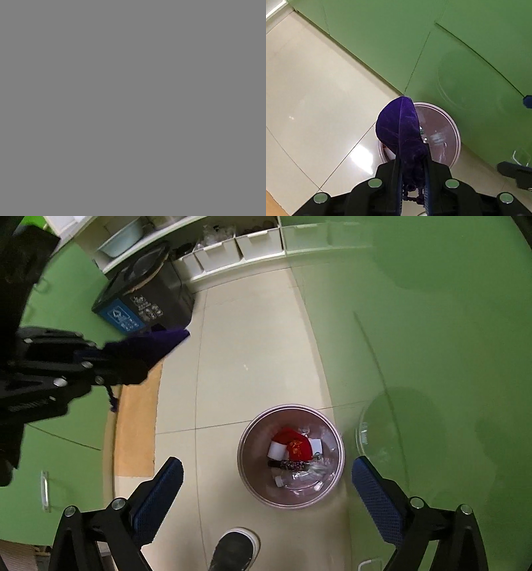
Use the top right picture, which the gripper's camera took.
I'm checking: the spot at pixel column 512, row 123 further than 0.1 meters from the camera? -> Yes.
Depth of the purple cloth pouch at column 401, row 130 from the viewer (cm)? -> 11.0 centimeters.
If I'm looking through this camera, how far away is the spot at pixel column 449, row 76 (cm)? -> 35.0 centimeters.
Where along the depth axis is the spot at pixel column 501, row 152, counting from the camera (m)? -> 0.434 meters.
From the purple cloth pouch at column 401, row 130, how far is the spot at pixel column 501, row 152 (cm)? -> 44.8 centimeters.
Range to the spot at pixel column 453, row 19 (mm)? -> 231 millimeters.
